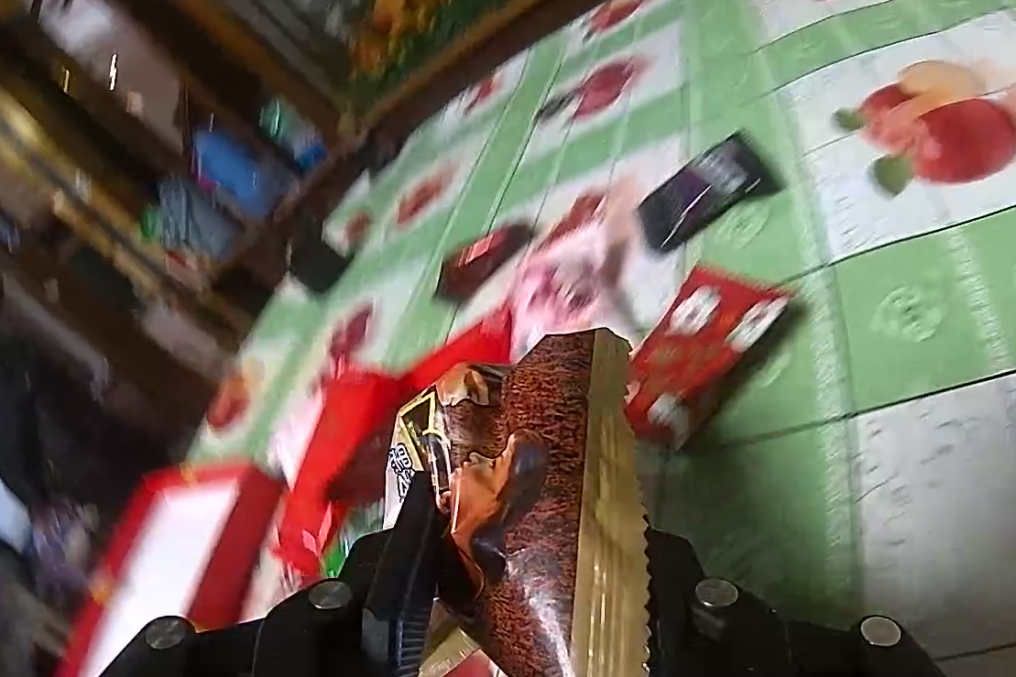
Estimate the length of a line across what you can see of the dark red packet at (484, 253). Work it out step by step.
Physical span: about 7.3 cm
Endpoints: (435, 299), (522, 219)
Apparent span = sqrt((522 - 435)^2 + (299 - 219)^2) = 118 px
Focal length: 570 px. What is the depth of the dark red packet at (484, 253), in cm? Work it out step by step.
Distance = focal length * physical span / apparent span = 570 * 7.3 / 118 = 35.3 cm
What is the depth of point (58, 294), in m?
2.91
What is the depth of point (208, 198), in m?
1.76
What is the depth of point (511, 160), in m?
0.42
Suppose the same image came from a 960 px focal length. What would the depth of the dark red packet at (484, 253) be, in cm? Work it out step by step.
Distance = focal length * physical span / apparent span = 960 * 7.3 / 118 = 59.4 cm
